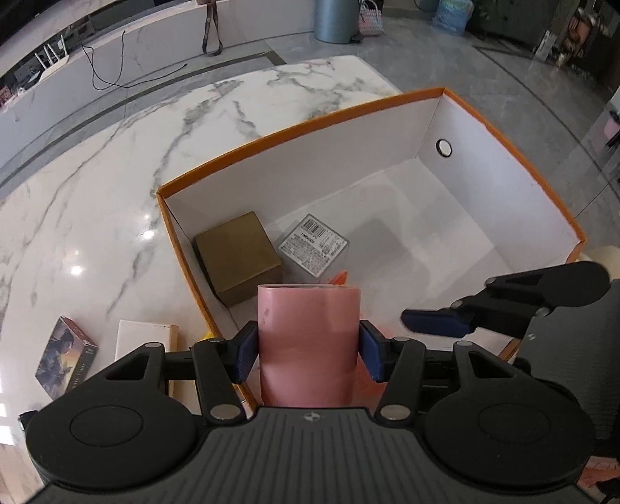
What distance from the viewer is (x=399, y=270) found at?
0.910 ft

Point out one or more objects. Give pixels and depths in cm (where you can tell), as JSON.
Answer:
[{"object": "orange-rimmed white box", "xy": [500, 232], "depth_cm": 27.5}, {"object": "marble desk", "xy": [97, 186], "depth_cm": 31.6}, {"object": "pink cylindrical container", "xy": [307, 341], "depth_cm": 12.2}, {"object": "brown cardboard box", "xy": [238, 257], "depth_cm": 22.7}, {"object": "picture-printed box", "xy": [64, 358]}, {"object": "clear barcoded box", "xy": [314, 244]}]

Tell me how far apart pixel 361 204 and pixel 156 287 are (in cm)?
23.2

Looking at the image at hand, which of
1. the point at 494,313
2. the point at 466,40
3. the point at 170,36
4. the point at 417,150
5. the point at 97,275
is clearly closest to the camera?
the point at 494,313

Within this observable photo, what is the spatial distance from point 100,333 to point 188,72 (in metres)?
1.379

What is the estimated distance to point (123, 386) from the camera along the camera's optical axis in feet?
0.200

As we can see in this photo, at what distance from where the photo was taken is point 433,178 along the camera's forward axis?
0.327 m

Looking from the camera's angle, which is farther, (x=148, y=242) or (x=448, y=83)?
(x=448, y=83)

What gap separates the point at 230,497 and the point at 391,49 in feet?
5.890

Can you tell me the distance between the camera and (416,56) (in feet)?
4.134

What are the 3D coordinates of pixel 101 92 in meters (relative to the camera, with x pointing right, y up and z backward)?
(-1.115, 0.882, -1.040)

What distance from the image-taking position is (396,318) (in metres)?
0.258

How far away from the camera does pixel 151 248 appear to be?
0.916ft

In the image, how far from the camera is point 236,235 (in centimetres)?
23.5

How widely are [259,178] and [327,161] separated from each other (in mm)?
69

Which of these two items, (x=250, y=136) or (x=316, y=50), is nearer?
(x=250, y=136)

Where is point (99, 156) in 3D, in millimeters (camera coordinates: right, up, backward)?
(-331, 158, -341)

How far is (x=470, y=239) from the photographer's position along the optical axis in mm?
295
